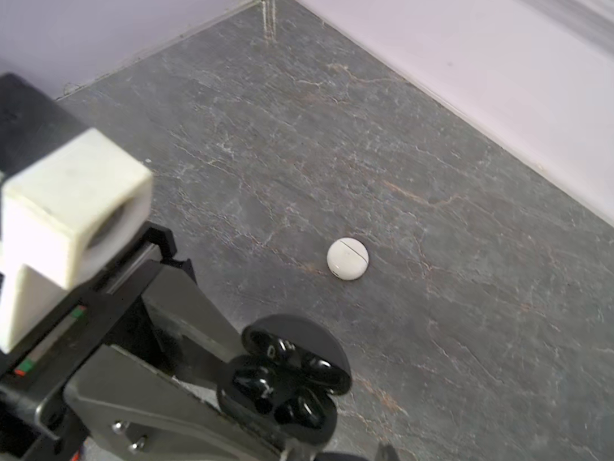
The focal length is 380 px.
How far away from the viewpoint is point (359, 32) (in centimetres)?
69.1

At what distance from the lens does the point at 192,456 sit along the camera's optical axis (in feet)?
0.539

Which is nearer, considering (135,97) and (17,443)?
(17,443)

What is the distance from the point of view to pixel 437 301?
0.445 m

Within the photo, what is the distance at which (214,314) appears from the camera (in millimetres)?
170

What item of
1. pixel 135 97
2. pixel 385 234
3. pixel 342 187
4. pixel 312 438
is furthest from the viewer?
pixel 135 97

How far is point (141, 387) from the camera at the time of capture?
0.145m

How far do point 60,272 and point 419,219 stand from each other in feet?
1.489

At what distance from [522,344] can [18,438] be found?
0.459 metres

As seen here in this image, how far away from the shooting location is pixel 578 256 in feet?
1.604

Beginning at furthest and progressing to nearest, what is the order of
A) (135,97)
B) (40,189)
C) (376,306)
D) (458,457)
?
(135,97) → (376,306) → (458,457) → (40,189)

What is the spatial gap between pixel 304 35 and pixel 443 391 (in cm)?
58.5

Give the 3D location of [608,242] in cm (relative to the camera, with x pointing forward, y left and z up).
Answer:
(50.3, -42.8, -1.6)

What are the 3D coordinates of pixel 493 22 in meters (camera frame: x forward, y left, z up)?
(0.533, -0.267, 0.274)

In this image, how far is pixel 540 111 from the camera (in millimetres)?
542

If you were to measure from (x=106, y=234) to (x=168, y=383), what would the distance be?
2.50 inches

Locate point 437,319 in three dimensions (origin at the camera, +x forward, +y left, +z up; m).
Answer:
(0.434, -0.156, -0.099)

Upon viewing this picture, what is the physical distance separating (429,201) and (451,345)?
19.1 centimetres

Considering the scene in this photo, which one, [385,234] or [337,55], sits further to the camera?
[337,55]

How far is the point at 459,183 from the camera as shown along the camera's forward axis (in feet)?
1.777

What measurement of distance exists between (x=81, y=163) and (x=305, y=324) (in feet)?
0.298

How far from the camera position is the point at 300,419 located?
14.1 centimetres
